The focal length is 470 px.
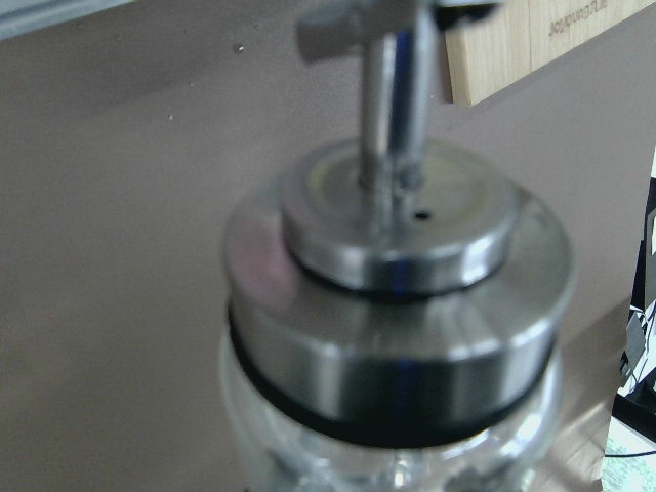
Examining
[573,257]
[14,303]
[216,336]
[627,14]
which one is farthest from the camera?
[573,257]

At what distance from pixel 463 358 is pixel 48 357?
0.705ft

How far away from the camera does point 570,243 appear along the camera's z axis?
19.28 inches

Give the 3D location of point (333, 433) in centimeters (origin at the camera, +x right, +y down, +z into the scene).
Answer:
(0.2, 7.4, 18.5)

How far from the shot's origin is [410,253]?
0.185 meters

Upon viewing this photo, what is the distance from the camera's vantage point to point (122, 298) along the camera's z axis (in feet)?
0.867

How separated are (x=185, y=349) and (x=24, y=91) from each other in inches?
6.60

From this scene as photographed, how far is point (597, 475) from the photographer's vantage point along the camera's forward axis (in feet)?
3.026

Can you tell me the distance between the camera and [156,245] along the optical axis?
263mm

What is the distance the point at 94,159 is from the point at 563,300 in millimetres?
435

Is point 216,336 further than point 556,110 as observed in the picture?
No

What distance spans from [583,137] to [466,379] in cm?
35.6

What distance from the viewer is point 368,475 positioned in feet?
0.669

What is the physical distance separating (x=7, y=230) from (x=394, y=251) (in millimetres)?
180

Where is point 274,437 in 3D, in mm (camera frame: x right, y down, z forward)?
(-26, 90, 222)

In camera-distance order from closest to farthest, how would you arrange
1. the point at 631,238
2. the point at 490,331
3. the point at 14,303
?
the point at 490,331 < the point at 14,303 < the point at 631,238

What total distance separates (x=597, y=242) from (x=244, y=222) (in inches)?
18.13

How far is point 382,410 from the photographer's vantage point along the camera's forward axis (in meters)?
0.178

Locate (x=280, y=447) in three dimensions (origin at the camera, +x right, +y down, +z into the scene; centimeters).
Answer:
(-2.3, 9.4, 21.9)

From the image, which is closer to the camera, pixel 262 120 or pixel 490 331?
pixel 490 331

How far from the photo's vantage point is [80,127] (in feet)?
0.727

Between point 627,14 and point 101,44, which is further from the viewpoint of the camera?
point 627,14

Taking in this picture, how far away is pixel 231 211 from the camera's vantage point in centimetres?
27.8
